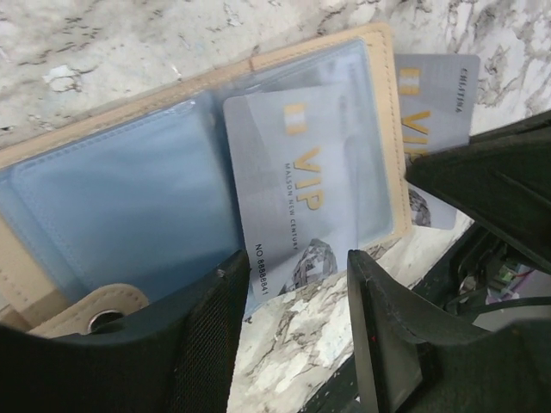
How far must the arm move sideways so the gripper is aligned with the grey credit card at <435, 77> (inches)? About 2.3 in right.
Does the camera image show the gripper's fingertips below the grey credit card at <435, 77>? Yes.
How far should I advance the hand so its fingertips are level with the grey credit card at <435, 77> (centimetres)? 6.0 cm from the fingertips.
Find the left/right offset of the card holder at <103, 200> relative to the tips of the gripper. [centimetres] I'd say 5.8 cm left.
